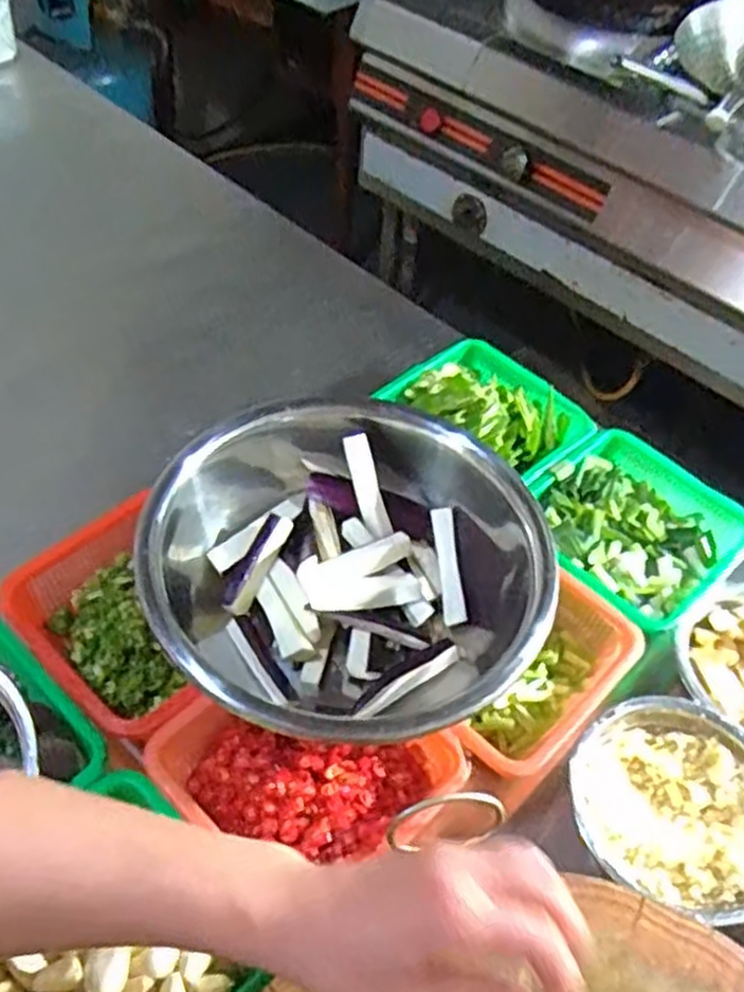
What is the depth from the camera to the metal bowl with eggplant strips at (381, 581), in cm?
57.9
